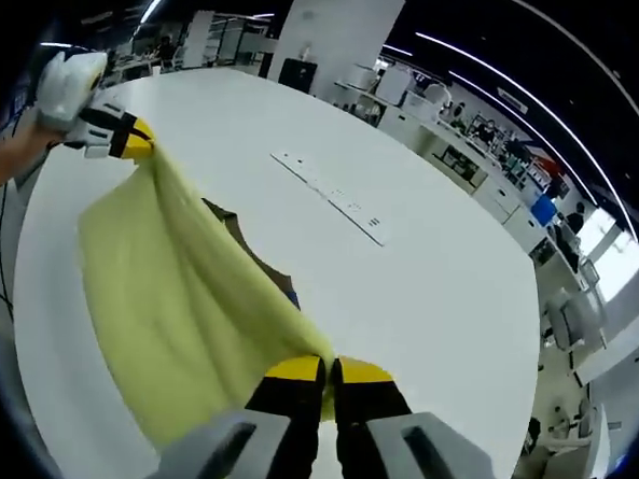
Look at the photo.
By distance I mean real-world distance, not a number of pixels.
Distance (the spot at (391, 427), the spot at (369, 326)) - 0.20 metres
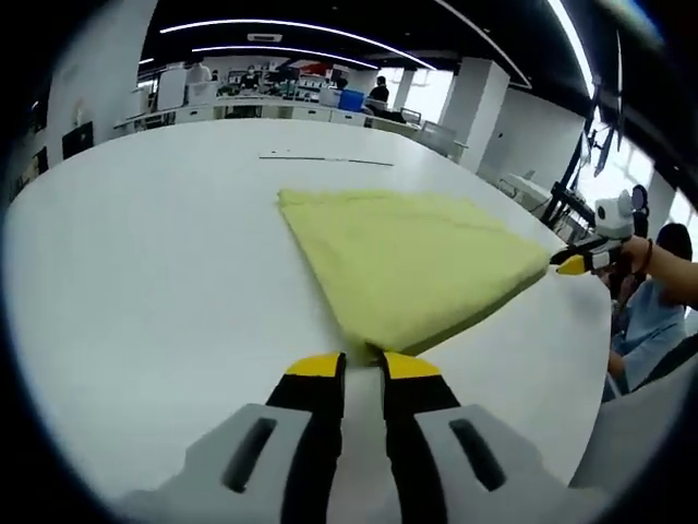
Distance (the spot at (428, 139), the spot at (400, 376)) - 3.05 metres
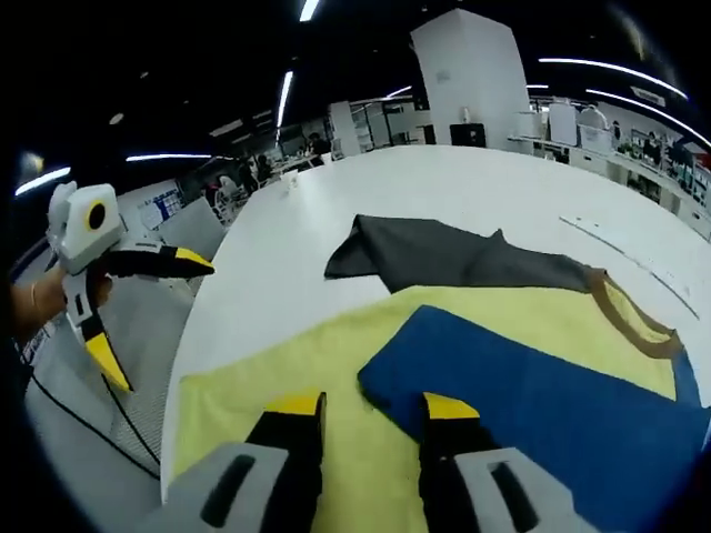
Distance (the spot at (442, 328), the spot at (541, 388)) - 0.09 metres
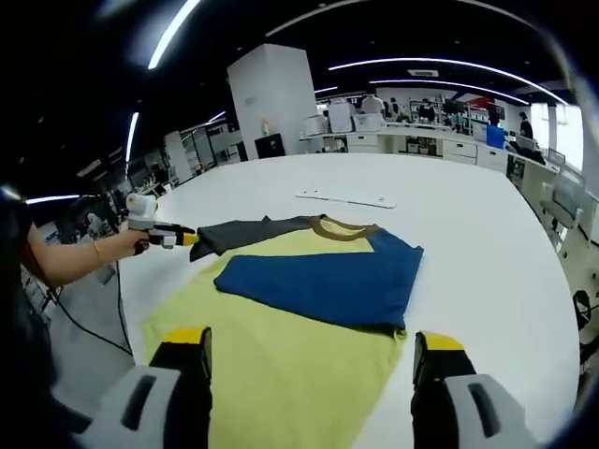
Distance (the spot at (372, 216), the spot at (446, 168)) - 0.53 metres
